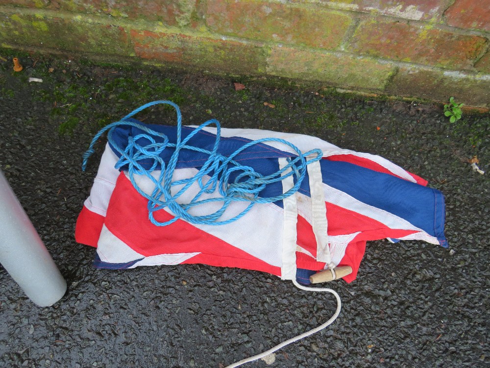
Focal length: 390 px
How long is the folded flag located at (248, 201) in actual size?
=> 47.5 centimeters.
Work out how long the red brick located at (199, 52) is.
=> 21.7 centimeters.
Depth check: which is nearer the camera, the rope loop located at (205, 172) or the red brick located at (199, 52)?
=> The rope loop.
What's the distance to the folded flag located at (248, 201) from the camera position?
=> 52.2 centimeters.
